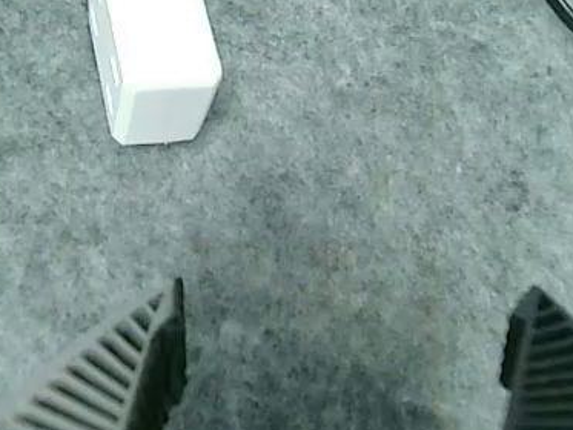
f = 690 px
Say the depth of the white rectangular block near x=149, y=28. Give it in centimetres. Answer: 14.2 centimetres.
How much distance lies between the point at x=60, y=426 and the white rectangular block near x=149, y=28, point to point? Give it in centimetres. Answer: 8.5 centimetres.
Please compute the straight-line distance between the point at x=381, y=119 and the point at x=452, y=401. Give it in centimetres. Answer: 8.0 centimetres.
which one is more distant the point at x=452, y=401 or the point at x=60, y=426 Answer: The point at x=452, y=401.
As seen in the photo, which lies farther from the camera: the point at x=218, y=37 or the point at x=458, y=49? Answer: The point at x=458, y=49.
